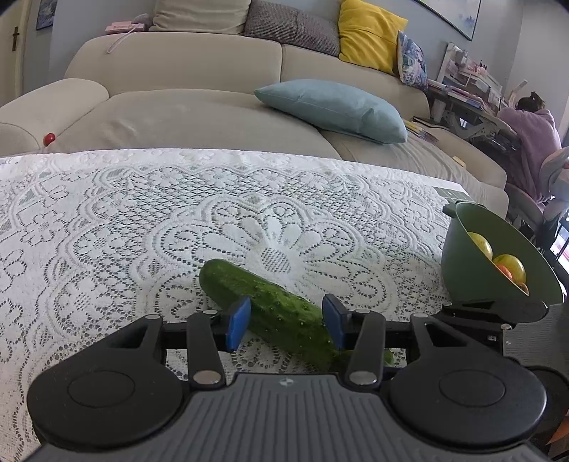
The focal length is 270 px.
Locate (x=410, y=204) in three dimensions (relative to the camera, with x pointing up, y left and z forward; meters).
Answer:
(0.059, -0.226, 0.440)

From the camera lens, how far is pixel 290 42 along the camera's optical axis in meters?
1.00

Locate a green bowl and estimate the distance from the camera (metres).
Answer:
[462,270], 0.225 metres

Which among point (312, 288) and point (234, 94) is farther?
point (234, 94)

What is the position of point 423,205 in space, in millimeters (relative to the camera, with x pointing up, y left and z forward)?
(59, -260, 451)

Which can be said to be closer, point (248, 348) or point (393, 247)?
point (248, 348)

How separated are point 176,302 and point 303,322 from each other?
10.1 centimetres

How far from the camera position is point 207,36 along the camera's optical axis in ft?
2.81

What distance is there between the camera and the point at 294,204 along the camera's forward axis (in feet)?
1.14

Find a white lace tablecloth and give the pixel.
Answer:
(107, 227)

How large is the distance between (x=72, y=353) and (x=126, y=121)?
533mm

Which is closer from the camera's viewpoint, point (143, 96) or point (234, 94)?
point (143, 96)

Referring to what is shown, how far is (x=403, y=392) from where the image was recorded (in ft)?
0.16

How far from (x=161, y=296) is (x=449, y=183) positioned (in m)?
0.75

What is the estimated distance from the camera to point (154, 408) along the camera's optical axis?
4.6 cm

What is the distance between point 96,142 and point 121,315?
428mm

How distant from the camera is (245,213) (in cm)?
30.6

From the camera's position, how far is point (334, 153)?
61.2 centimetres

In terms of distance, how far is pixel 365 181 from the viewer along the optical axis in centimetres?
47.2
